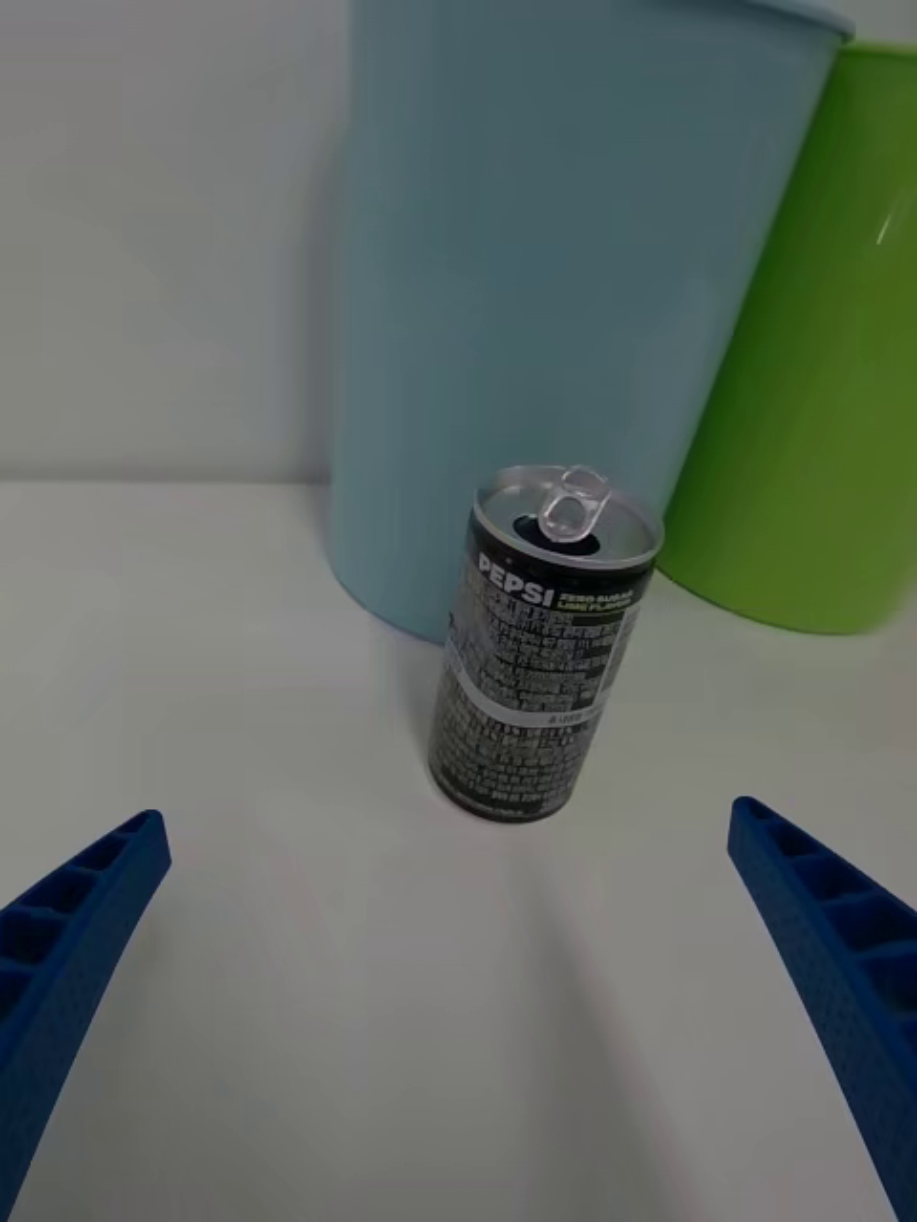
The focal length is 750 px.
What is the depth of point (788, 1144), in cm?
17.2
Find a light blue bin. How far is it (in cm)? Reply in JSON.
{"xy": [553, 287], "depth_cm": 22.9}
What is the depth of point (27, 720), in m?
0.249
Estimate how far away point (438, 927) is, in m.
0.207
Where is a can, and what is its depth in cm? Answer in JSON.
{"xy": [541, 663], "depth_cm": 20.1}
